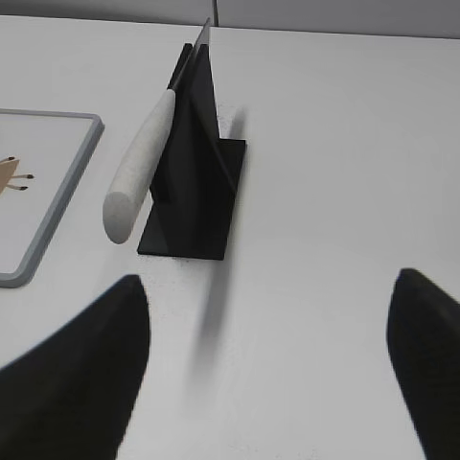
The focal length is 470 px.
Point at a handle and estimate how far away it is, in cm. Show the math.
Location: (124, 200)
Endpoints: (123, 158), (155, 170)
Size in pixels = sqrt((155 - 123)**2 + (170 - 158)**2) = 34 px
True size ~ 2.1 cm
Distance = focal length * true size / size in pixels = 470 * 2.1 / 34 = 29.0 cm
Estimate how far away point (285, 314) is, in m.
0.386
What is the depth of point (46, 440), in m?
0.068
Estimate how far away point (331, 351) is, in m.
0.366
